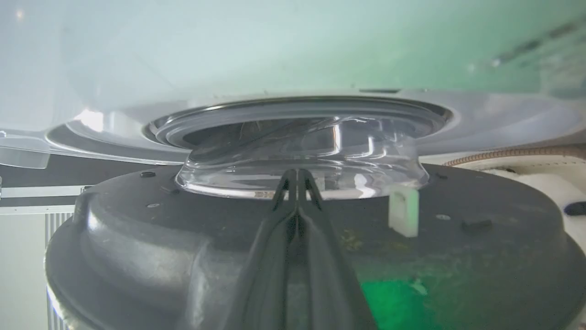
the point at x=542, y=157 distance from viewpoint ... 32.0 centimetres
